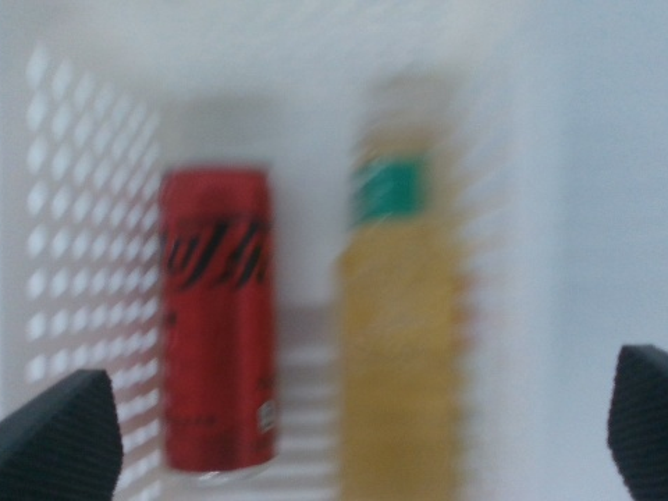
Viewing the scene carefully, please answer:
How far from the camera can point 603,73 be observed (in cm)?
34.7

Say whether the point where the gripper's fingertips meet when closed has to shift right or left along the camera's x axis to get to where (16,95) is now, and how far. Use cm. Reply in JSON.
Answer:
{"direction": "left", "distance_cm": 11.5}

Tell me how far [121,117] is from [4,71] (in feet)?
0.245

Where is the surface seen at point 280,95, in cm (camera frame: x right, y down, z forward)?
(-2.8, -8.0, 32.7)

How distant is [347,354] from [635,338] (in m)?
0.172

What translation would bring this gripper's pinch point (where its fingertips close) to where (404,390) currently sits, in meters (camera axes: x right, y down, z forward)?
(0.025, 0.030, 0.150)

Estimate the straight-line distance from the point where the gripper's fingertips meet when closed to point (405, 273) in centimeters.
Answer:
16.0

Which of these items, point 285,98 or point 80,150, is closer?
point 80,150

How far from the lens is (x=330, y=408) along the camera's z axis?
327 mm

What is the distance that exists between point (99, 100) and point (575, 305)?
0.861 ft

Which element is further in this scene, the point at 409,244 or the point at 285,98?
the point at 285,98

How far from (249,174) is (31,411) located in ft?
0.638

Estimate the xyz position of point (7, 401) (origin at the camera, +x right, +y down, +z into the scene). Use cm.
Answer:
(-10.9, 5.1, 21.3)

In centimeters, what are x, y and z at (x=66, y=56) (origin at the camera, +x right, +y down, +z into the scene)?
(-10.2, -7.4, 24.4)

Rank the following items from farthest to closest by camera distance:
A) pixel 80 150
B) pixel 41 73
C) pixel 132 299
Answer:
pixel 132 299
pixel 80 150
pixel 41 73

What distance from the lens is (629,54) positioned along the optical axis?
1.136 feet

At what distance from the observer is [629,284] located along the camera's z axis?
34.4 centimetres

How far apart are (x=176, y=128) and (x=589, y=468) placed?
285mm

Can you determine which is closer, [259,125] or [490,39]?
[490,39]

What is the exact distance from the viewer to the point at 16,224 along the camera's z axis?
0.716 feet

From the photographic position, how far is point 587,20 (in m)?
0.348

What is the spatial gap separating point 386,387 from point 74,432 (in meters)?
0.191

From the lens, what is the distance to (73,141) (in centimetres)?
25.0

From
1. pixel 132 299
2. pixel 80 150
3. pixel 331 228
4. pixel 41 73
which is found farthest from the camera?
pixel 331 228

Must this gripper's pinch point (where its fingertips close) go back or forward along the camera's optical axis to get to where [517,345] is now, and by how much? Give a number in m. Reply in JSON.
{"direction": "forward", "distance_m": 0.109}

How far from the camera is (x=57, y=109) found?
0.240 m

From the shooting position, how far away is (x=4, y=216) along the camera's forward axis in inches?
8.38
